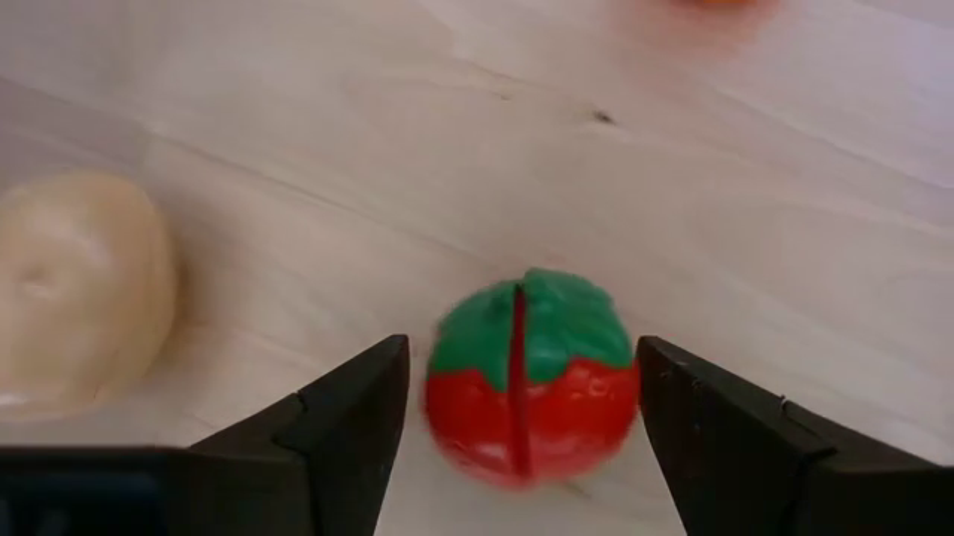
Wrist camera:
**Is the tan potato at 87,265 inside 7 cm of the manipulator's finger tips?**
No

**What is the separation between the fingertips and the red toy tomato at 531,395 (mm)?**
23 mm

